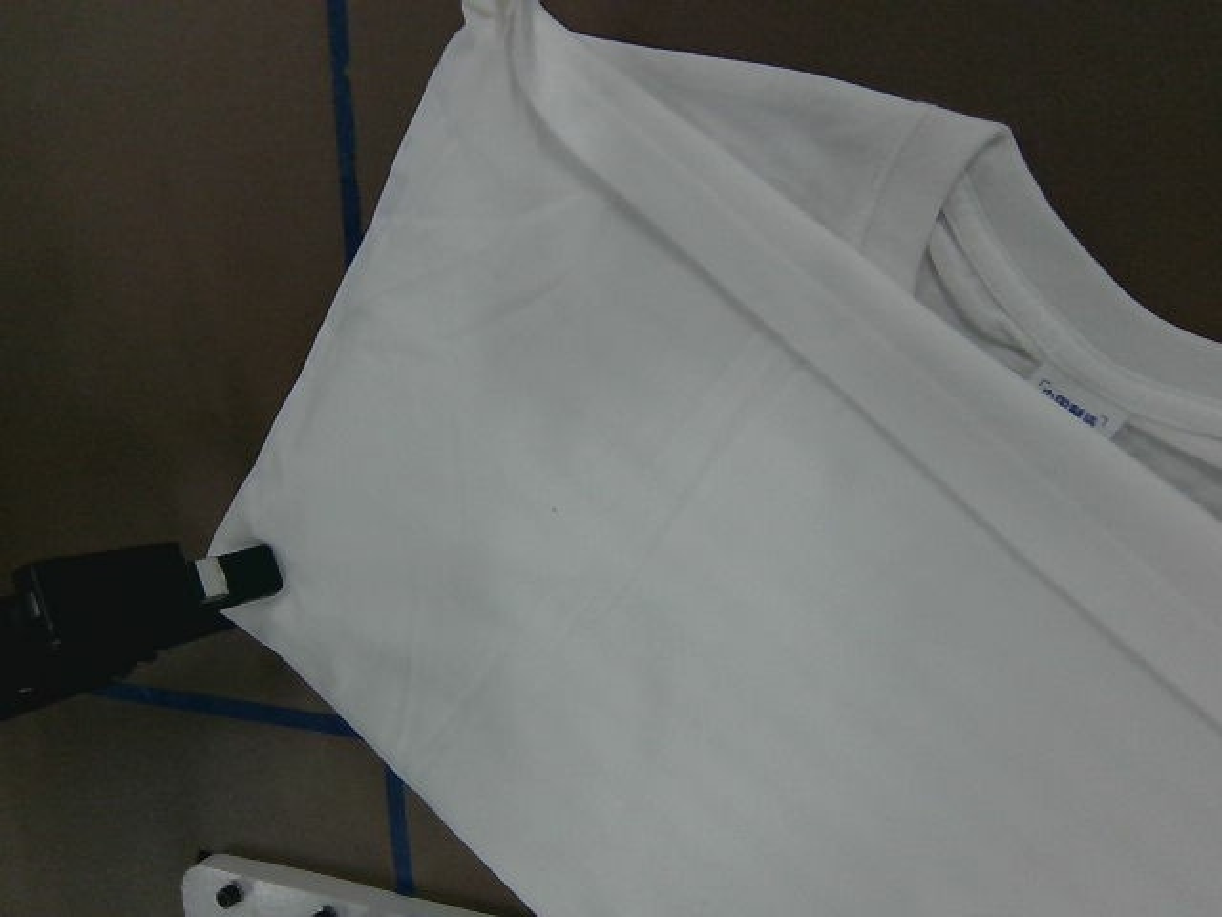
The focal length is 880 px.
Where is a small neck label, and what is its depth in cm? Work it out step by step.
Location: (1072, 396)
Edges: (1034, 374), (1120, 427)
Size in the image = sqrt((1120 - 1034)^2 + (427 - 374)^2) = 101 px
Physical size: about 3.0 cm
Distance = focal length * physical size / size in the image = 880 * 3.0 / 101 = 26.1 cm
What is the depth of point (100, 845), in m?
0.50
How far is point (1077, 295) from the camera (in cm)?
27.5
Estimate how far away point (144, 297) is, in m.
0.43
